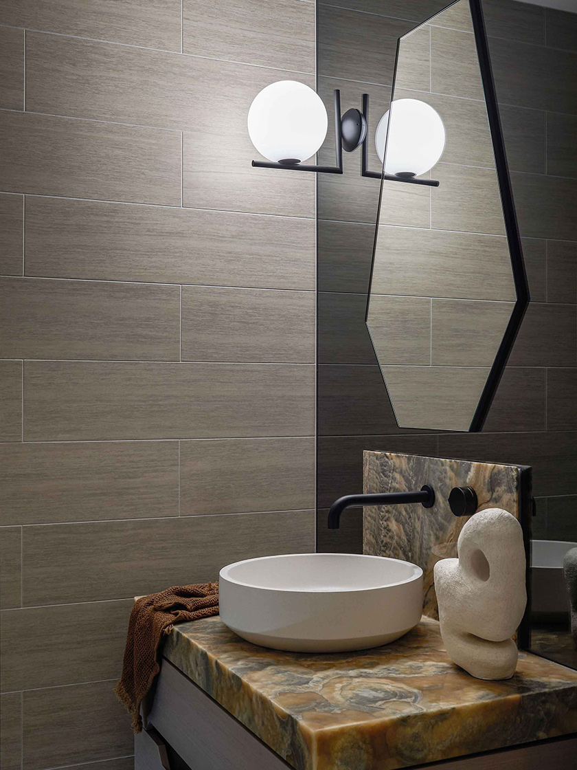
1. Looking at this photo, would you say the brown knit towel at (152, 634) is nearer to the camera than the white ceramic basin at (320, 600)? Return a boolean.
False
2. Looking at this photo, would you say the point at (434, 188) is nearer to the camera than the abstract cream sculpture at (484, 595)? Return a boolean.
False
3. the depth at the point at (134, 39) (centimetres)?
Close to 260.5 centimetres.
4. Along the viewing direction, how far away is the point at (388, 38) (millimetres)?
2521 millimetres, roughly.
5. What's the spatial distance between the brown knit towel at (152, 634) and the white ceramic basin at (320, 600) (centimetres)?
approx 47.9 centimetres
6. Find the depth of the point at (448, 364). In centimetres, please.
The camera is 228.8 centimetres from the point at (448, 364).
